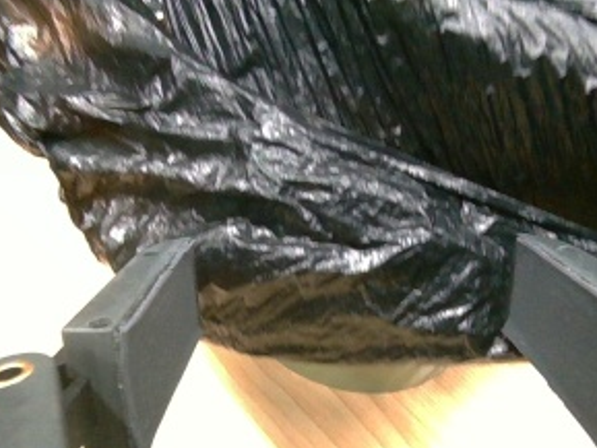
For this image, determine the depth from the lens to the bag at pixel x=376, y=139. Estimated at 101 mm.
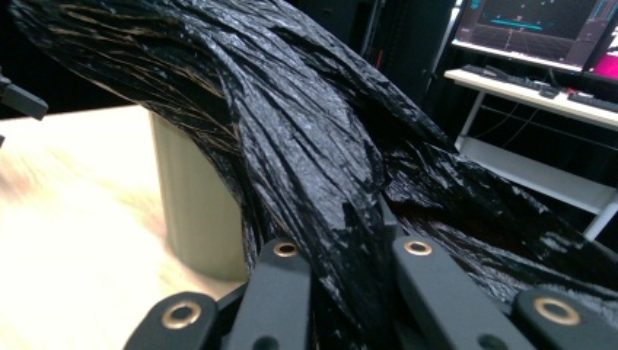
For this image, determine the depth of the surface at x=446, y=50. Estimated at 1665 mm.
